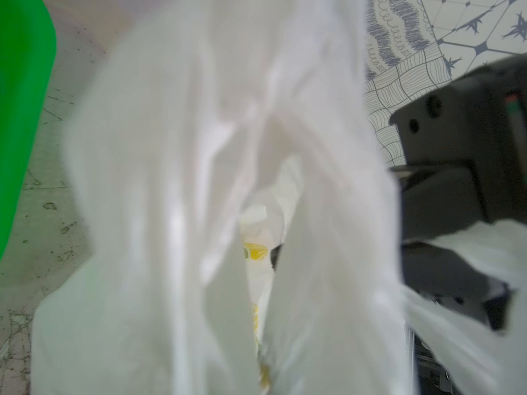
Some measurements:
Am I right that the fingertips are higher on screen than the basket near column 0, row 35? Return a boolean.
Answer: false
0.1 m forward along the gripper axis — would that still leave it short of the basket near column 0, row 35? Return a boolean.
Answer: true
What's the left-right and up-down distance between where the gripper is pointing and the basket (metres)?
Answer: 0.232 m to the left; 0.116 m up
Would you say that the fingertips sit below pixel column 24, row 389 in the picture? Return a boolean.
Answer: false
